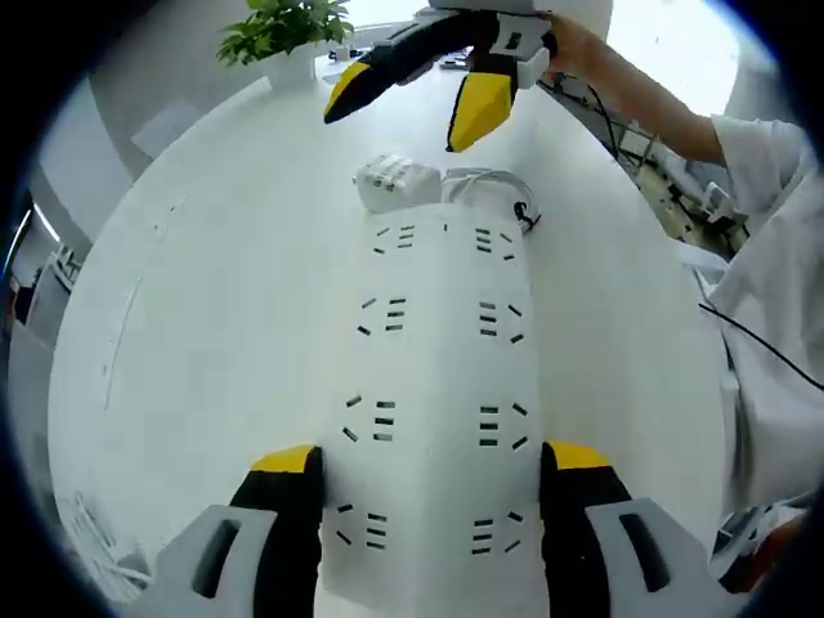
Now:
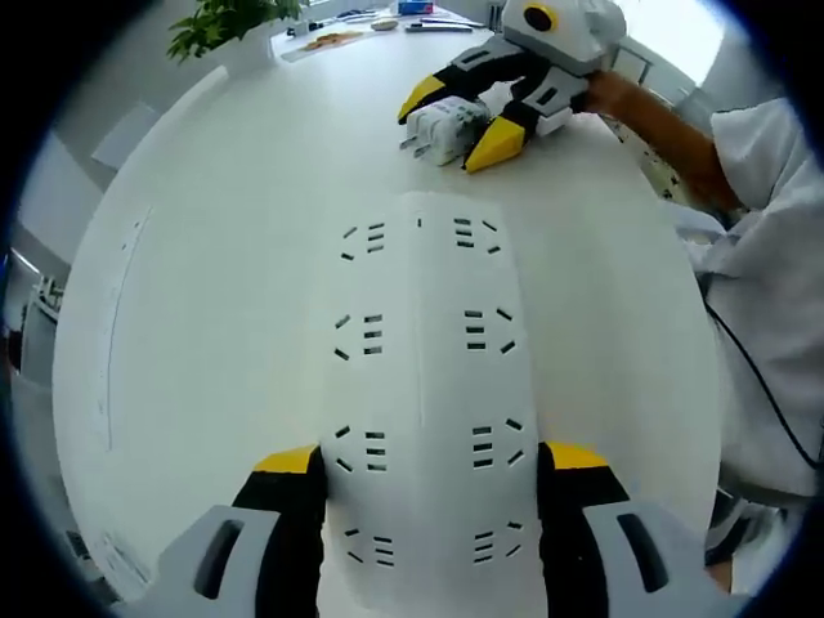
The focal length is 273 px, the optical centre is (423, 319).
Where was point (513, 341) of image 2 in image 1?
[521, 334]
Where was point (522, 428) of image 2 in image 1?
[527, 414]
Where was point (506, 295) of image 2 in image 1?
[518, 294]
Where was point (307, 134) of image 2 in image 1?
[347, 149]
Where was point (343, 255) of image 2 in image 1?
[374, 249]
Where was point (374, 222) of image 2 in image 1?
[405, 224]
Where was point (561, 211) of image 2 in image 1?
[572, 233]
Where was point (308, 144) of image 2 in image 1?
[348, 157]
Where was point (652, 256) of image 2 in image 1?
[656, 278]
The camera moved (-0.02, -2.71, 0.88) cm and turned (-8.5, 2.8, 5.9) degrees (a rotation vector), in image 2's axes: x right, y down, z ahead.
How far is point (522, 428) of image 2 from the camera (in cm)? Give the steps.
Same point in image 1: (527, 414)
Lens distortion: too large to triangulate
Depth ≈ 9.8 cm
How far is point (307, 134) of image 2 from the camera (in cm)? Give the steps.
Same point in image 1: (347, 149)
Lens distortion: too large to triangulate
Depth ≈ 19.5 cm
